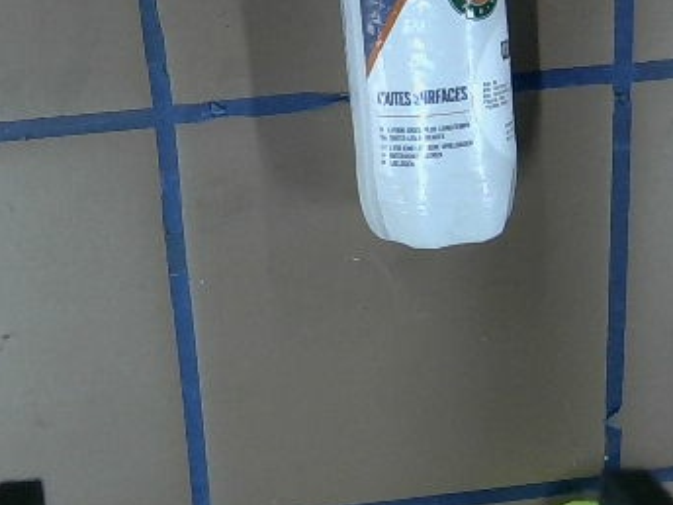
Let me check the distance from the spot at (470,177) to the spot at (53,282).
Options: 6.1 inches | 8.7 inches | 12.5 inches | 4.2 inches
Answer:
8.7 inches
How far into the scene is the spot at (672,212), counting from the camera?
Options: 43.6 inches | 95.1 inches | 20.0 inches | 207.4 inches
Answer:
20.0 inches
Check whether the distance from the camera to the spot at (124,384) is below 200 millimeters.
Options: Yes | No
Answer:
No
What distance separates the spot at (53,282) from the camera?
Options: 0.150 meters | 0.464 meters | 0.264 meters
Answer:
0.464 meters
